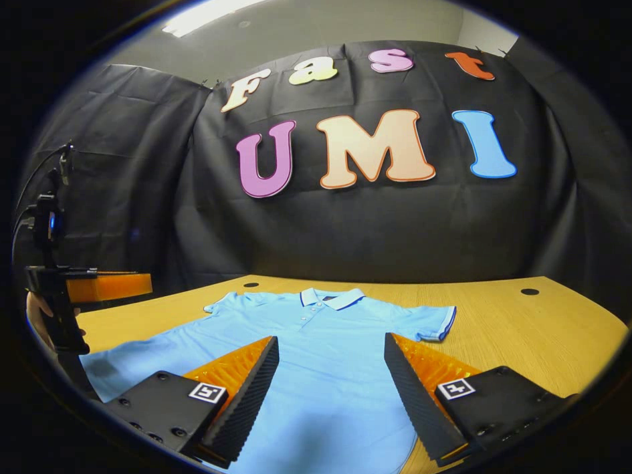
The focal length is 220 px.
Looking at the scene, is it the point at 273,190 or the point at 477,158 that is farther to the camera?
the point at 273,190

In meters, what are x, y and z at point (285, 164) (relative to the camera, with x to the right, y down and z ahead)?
(-0.111, -0.288, 0.717)

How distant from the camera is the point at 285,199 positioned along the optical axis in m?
0.734

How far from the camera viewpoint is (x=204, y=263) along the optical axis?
2.828 ft

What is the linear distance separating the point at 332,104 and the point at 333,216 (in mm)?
497

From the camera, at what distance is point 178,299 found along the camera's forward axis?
1.709ft

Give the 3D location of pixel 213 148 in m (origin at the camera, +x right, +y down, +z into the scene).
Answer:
(-0.482, -0.465, 0.842)

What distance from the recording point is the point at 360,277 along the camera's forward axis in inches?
26.65

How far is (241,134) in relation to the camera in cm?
78.9

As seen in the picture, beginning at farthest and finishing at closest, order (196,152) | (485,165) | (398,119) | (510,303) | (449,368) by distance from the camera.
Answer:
(196,152), (398,119), (485,165), (510,303), (449,368)

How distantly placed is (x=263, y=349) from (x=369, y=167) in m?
0.641

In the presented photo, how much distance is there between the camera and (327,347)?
28.0cm

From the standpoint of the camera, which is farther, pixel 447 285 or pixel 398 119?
pixel 398 119

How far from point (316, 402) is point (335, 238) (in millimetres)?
564

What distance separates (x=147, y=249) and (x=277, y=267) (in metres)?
0.603

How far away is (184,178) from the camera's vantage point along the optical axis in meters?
0.885

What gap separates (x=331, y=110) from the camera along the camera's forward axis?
2.206 ft

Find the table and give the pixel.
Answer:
(538, 331)
